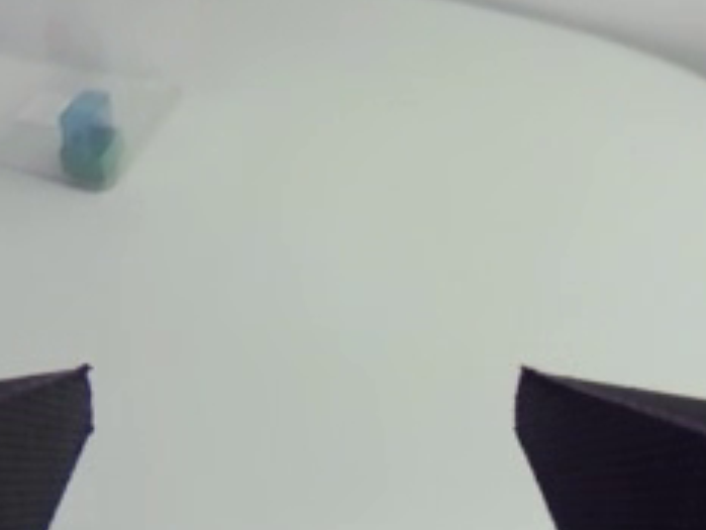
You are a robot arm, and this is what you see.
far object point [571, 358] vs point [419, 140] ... point [419, 140]
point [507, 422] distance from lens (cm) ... 34.3
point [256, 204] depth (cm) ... 43.2
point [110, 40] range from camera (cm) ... 33.5
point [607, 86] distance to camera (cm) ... 60.8
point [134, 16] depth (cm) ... 35.7
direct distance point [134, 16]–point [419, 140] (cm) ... 22.9
